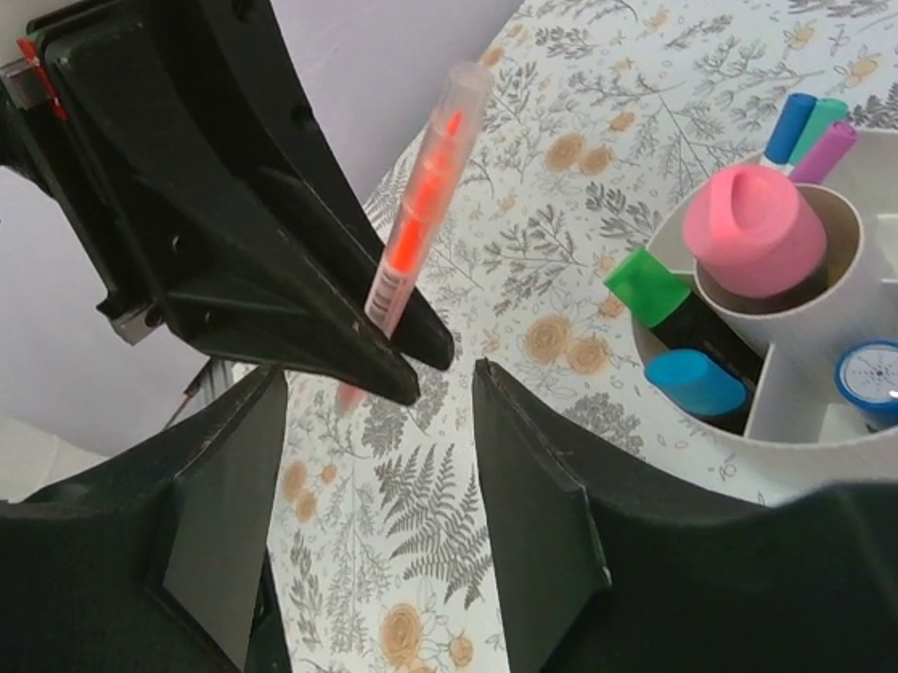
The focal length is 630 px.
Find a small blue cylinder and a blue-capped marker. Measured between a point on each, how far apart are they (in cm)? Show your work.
Small blue cylinder: at (871, 376), depth ≈ 23.1 cm
Blue-capped marker: at (699, 379), depth ≈ 23.7 cm
Gap across the image ≈ 6.1 cm
Depth gap = 23.7 - 23.1 = 0.6 cm
Total distance = sqrt(gap across the image^2 + depth gap^2) = sqrt(6.1^2 + 0.6^2) = 6.1 cm
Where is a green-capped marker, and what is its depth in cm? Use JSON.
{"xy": [648, 288], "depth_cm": 30.6}
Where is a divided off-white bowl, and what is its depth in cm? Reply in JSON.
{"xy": [770, 420], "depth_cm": 25.4}
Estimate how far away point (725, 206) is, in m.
0.228
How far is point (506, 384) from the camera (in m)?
0.124
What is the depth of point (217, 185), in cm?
16.2
